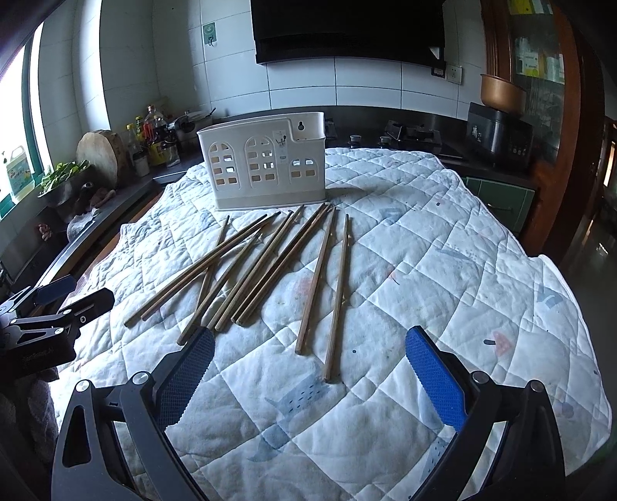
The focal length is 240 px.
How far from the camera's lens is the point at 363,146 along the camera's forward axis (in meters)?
0.736

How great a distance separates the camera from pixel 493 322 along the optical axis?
0.180 m

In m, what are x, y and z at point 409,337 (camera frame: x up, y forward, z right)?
(-0.037, 0.104, 0.050)

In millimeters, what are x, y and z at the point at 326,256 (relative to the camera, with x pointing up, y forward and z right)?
(7, 277, 22)

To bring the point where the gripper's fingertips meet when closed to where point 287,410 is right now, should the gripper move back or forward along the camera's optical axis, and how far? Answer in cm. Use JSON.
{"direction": "forward", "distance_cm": 1.9}

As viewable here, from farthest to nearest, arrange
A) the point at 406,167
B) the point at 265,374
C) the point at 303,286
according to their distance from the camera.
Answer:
the point at 406,167 → the point at 303,286 → the point at 265,374

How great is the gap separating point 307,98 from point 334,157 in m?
0.683

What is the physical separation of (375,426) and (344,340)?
78 mm

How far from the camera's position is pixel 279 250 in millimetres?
292

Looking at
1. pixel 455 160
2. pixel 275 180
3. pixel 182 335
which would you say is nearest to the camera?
pixel 182 335

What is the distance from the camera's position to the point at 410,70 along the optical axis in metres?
0.796

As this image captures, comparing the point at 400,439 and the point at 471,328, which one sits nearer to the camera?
the point at 400,439

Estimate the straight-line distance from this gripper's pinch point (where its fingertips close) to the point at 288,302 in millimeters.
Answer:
101

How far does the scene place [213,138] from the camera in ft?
0.985

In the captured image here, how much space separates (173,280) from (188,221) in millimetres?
160

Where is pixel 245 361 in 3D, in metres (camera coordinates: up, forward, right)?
(-0.083, 0.182, -0.052)

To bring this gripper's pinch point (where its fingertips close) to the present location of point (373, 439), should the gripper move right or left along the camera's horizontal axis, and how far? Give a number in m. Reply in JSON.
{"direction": "right", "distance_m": 0.044}

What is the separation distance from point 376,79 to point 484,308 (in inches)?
45.63

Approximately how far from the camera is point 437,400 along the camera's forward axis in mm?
69

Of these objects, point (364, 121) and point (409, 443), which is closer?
point (409, 443)

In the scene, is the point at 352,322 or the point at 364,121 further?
the point at 364,121

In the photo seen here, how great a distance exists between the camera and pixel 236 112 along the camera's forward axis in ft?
3.369

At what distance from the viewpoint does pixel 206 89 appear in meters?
0.926

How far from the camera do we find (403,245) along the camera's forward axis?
0.285m

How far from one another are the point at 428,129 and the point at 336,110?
449 millimetres

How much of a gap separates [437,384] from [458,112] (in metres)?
1.401

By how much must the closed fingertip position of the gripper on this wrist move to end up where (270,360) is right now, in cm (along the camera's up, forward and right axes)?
(-4.4, 5.3, -3.2)
